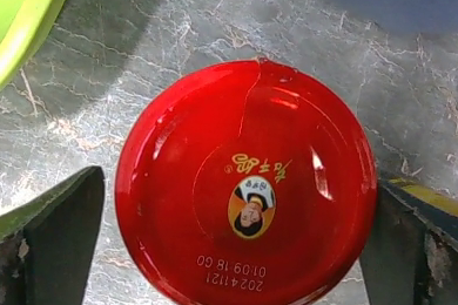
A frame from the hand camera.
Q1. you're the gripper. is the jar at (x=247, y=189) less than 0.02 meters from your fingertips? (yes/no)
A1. no

